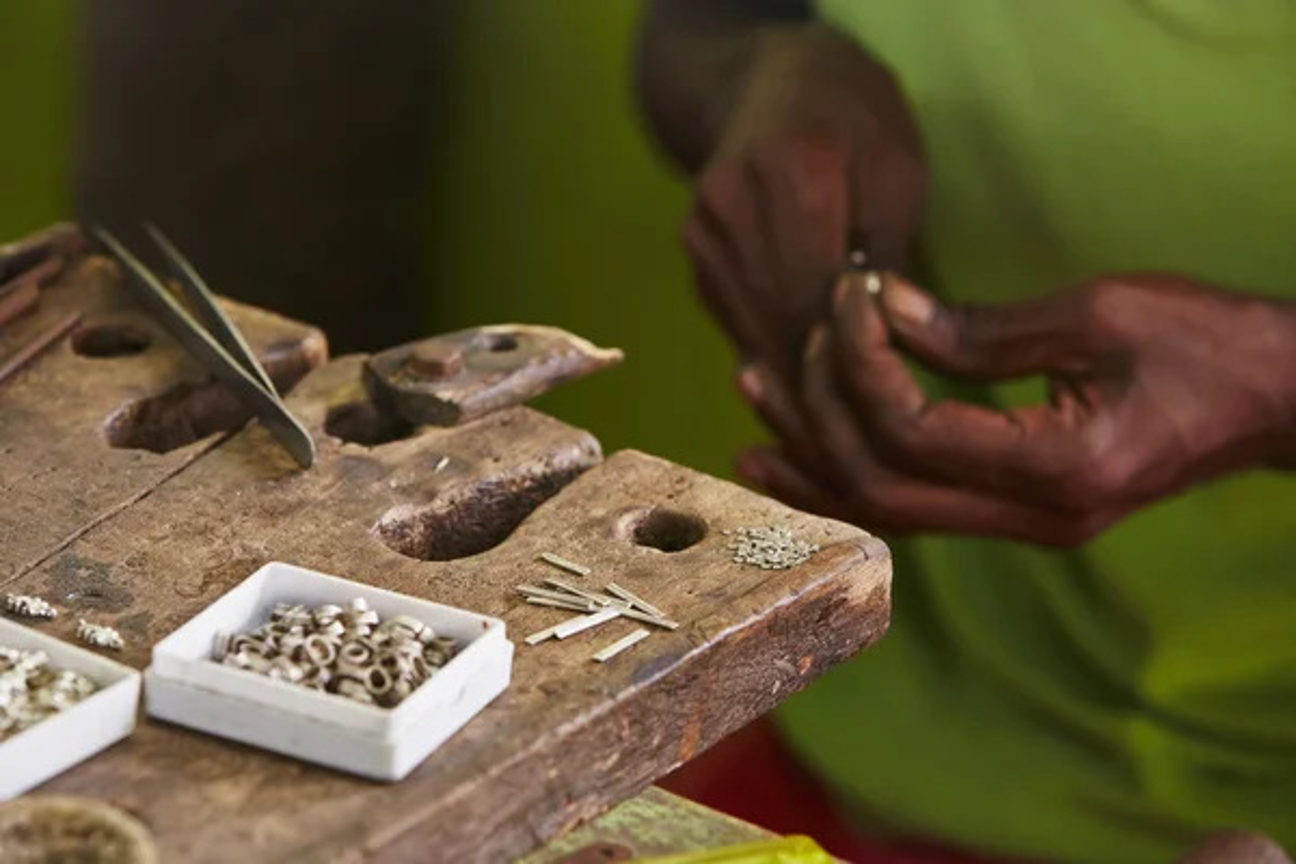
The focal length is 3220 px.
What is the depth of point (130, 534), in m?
0.914
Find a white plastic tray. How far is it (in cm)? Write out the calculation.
Location: (314, 709)
Endpoints: (145, 675), (504, 687)
Apparent size = sqrt((504 - 145)^2 + (687 - 675)^2) = 359 px
True size ≈ 9.1 cm
Depth = focal length * true size / apparent size = 3220 * 9.1 / 359 = 81.6 cm
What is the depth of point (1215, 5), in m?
1.223
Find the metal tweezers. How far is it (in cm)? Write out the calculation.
Location: (212, 340)
Endpoints: (104, 230), (314, 461)
Apparent size = sqrt((314 - 104)^2 + (461 - 230)^2) = 312 px
True size ≈ 9.9 cm
Depth = focal length * true size / apparent size = 3220 * 9.9 / 312 = 102.2 cm
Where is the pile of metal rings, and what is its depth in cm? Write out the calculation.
Location: (340, 651)
Endpoints: (217, 642), (450, 657)
Apparent size = sqrt((450 - 217)^2 + (657 - 642)^2) = 233 px
True size ≈ 6.0 cm
Depth = focal length * true size / apparent size = 3220 * 6.0 / 233 = 82.9 cm
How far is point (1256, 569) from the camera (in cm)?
127.5
